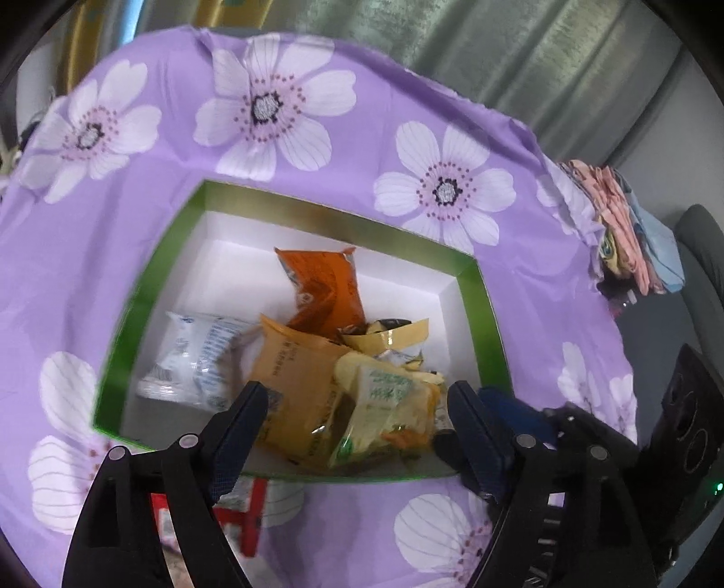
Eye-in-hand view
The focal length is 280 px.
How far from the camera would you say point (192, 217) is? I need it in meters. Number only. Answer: 0.189
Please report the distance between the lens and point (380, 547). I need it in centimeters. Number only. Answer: 15.3
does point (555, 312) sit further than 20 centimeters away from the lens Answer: Yes.
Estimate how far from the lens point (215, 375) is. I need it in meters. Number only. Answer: 0.145
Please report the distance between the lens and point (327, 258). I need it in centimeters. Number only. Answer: 21.9
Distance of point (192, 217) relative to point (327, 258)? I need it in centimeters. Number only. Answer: 11.9
